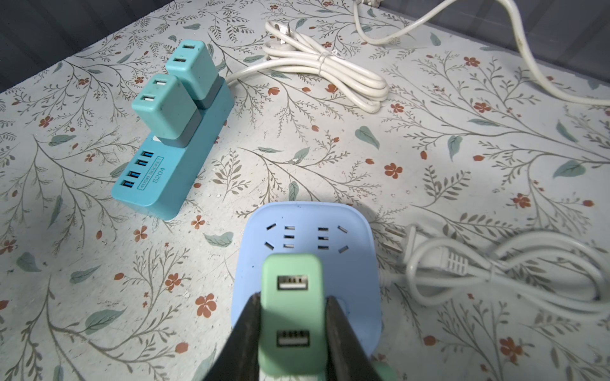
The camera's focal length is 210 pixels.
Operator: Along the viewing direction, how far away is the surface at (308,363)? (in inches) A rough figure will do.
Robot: 3 inches
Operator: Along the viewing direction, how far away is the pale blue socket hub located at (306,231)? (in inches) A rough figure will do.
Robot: 6 inches
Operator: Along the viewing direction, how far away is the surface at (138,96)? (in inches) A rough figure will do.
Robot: 7 inches
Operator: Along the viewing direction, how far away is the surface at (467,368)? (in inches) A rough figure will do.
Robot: 6 inches
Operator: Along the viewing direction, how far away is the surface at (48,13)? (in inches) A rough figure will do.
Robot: 13 inches
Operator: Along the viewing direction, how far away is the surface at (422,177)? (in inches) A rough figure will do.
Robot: 8 inches
